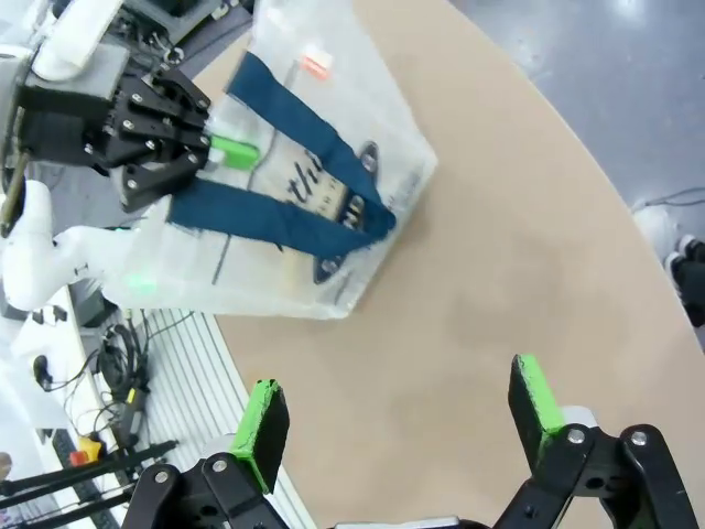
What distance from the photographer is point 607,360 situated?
1.384 feet

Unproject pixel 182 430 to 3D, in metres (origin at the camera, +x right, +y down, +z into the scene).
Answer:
(-0.391, 0.359, 0.814)

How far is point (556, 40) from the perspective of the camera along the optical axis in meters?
1.308

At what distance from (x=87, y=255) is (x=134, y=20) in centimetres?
205.5

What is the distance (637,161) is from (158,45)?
2521mm

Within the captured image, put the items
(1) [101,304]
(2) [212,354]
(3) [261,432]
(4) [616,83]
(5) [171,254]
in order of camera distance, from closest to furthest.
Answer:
(3) [261,432], (5) [171,254], (2) [212,354], (1) [101,304], (4) [616,83]

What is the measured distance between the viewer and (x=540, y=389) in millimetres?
101

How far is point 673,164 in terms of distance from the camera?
1.115 metres

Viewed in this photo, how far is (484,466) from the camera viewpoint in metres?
0.463

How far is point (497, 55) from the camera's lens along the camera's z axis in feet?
1.653

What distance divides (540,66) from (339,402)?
4.854ft

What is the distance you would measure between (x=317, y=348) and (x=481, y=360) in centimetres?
22.7

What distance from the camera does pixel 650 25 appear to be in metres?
1.139

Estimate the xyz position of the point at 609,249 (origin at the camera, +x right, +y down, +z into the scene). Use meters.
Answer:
(0.320, -0.029, 0.434)

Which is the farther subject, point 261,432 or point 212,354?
point 212,354

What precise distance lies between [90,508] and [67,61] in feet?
3.125

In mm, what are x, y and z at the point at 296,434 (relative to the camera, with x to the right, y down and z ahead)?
(-85, 240, 562)

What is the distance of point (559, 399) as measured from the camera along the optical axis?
439 mm

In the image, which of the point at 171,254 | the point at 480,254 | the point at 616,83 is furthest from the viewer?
the point at 616,83

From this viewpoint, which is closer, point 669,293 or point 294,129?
point 294,129

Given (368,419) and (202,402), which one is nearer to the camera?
(368,419)

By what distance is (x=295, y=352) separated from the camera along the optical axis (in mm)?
573

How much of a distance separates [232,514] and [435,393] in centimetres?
45.4
